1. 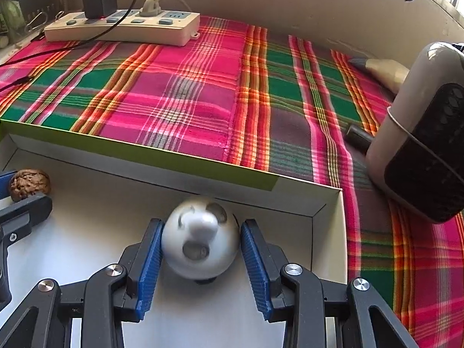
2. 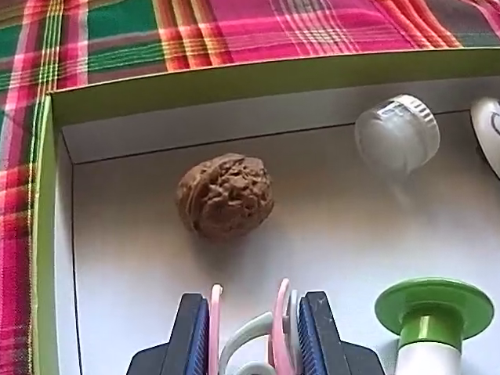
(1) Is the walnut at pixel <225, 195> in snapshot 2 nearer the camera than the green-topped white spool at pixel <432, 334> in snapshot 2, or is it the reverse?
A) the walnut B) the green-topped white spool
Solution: B) the green-topped white spool
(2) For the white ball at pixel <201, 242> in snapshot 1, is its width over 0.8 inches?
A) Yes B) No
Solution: A) Yes
